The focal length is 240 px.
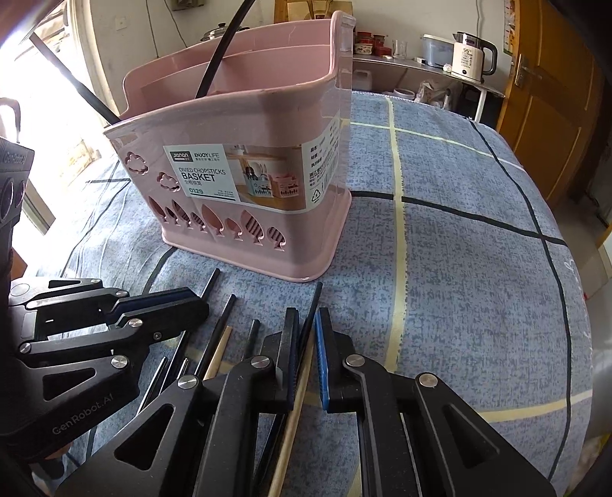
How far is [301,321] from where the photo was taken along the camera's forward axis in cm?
12.5

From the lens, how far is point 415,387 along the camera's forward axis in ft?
0.21

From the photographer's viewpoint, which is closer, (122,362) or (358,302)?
(122,362)

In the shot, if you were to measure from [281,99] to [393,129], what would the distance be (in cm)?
26.2

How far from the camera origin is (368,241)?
0.15 metres

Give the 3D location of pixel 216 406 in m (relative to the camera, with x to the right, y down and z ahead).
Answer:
(-0.029, 0.049, 0.062)

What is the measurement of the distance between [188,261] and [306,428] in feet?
0.43

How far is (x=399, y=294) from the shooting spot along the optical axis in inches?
5.04

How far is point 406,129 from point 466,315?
0.25m

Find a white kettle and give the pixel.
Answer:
[469,57]

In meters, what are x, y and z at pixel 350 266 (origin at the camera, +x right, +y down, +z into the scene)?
(0.029, 0.006, 0.144)

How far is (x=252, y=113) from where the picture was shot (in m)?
0.07

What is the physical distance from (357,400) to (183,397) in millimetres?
56

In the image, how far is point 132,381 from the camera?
0.06 meters

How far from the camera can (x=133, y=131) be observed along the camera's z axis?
84 mm

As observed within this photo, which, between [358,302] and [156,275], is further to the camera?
[156,275]

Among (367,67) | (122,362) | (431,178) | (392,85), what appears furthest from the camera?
(392,85)

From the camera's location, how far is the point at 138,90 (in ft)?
0.34

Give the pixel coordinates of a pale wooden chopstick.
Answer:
(295, 413)
